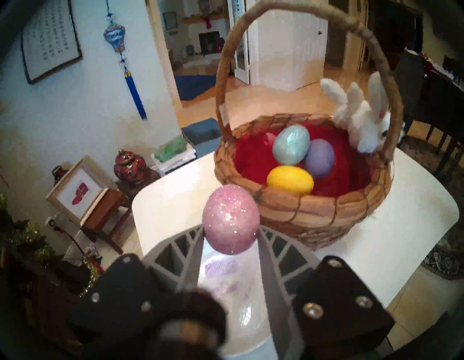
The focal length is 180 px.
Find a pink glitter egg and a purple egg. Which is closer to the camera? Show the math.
Pink glitter egg: at (231, 214), depth ≈ 11.7 cm
Purple egg: at (318, 164), depth ≈ 20.5 cm
Compare the depths: 11.7 < 20.5
Answer: pink glitter egg
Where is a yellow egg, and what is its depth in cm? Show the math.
Position in the image: (292, 179)
Edges: (269, 173), (313, 184)
Size in the image = √((313 − 269)² + (184 − 173)²) = 45 px
True size ≈ 5.1 cm
Depth = focal length × true size / size in the image = 180 × 5.1 / 45 = 20.4 cm
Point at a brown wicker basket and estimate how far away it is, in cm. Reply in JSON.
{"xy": [314, 220], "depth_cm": 16.5}
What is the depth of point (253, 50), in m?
2.881
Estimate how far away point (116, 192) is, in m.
1.077
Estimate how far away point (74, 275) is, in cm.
81.0
